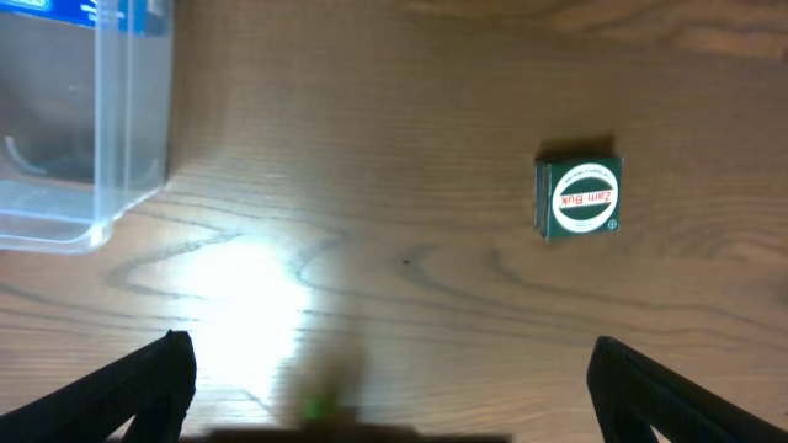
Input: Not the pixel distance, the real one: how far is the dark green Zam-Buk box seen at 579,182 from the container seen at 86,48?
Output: 37.3 cm or so.
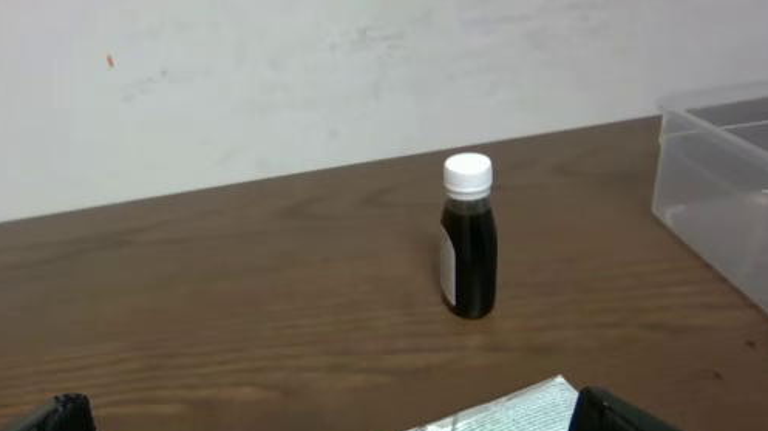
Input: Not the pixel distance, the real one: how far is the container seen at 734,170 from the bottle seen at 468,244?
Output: 18.3 cm or so.
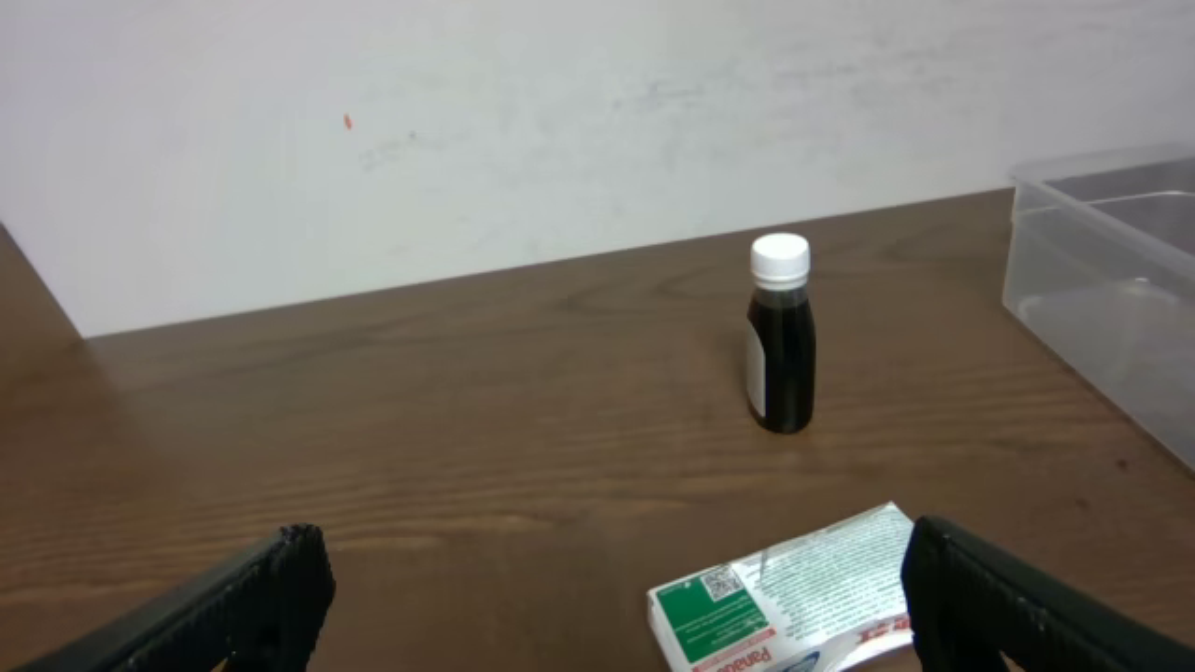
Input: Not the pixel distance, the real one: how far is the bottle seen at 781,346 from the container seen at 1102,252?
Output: 18.3 cm or so.
